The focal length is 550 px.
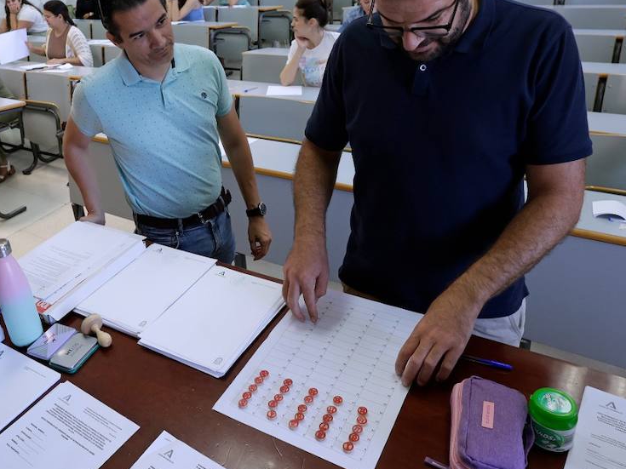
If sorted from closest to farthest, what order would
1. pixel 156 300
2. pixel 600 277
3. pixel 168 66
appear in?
pixel 156 300
pixel 168 66
pixel 600 277

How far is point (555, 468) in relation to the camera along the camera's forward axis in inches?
35.5

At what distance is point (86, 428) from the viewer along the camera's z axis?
95cm

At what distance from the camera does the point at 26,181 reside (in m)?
4.22

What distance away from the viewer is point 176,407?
3.27 feet

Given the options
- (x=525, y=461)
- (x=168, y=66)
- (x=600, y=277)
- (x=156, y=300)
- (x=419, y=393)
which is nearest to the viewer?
(x=525, y=461)

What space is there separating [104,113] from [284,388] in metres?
0.97

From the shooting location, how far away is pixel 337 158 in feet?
4.70

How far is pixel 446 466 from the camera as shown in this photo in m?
0.89

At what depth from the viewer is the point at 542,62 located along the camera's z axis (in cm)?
108

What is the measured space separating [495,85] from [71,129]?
3.92 ft

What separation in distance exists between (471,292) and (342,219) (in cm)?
142

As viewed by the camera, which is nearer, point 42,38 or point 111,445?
point 111,445

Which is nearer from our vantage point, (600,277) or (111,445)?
(111,445)

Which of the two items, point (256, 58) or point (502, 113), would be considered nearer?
point (502, 113)

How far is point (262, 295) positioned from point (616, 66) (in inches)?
126

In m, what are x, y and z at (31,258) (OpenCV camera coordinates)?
(-0.74, 0.06, 1.39)

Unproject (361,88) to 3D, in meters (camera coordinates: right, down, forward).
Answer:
(0.10, -0.33, 1.21)

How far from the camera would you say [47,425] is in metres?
0.95

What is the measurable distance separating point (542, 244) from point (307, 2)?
285 cm

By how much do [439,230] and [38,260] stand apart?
3.28 ft

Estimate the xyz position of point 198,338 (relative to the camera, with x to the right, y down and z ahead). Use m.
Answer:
(-0.24, 0.21, 1.12)

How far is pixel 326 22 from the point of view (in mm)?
3671
